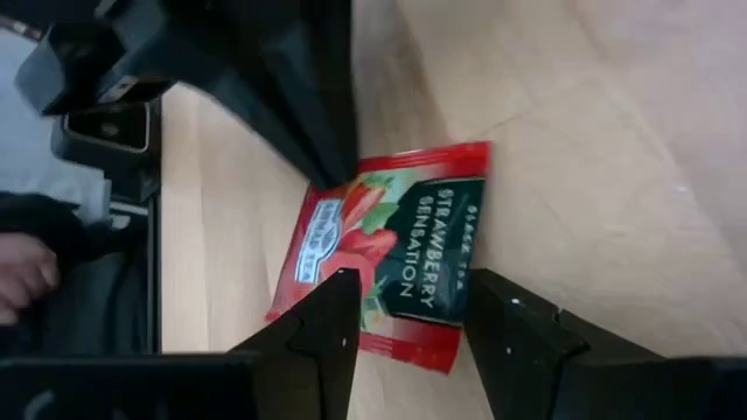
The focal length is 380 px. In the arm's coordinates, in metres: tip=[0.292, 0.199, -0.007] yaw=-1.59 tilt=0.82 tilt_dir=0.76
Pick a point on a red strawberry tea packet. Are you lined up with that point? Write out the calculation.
Red strawberry tea packet: at (388, 226)
Going straight down, the gripper lands at: (411, 277)
Gap right in the image: about -0.007 m
Gap up in the image: about 0.015 m
Image right, in the arm's axes = (cos(yaw), sin(yaw)) = (cos(-1.59), sin(-1.59)) = (-0.019, -1.000)
Image up, in the arm's axes = (-sin(yaw), cos(yaw)) = (1.000, -0.019)
Move = gap right * image right + gap up * image up = -0.007 * (-0.019, -1.000) + 0.015 * (1.000, -0.019) = (0.015, 0.007) m
New position = tip + move = (0.292, 0.199) + (0.015, 0.007) = (0.307, 0.206) m
Distance to move = sqrt(0.015^2 + 0.007^2) = 0.017 m
Lined up (within 0.02 m)? 0.017 < 0.02, so yes
